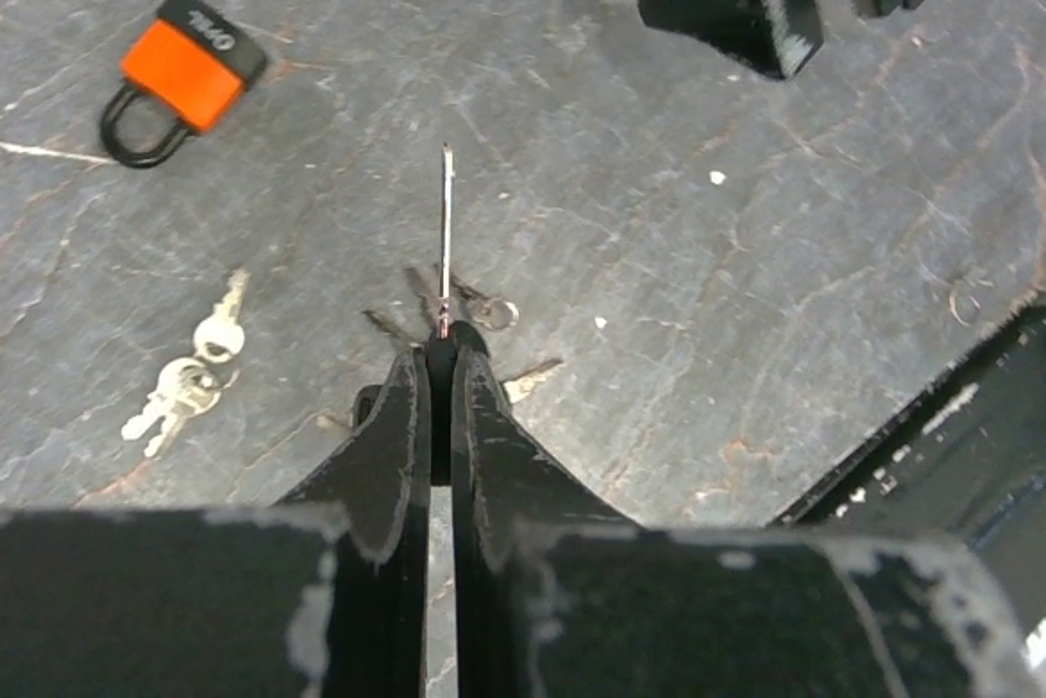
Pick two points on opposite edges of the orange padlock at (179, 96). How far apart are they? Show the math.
Actual span: about 4.4 cm
Opposite edges: (130, 51), (212, 126)
Span in pixels = sqrt((212 - 130)^2 + (126 - 51)^2) = 111 px
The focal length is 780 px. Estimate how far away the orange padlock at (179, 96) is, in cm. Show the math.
Distance = focal length * actual span / span in pixels = 780 * 4.4 / 111 = 30.9 cm
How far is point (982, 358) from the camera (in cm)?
40.7
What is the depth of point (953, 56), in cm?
43.5
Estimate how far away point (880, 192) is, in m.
0.408
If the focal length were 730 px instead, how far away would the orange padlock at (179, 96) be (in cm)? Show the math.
Distance = focal length * actual span / span in pixels = 730 * 4.4 / 111 = 28.9 cm
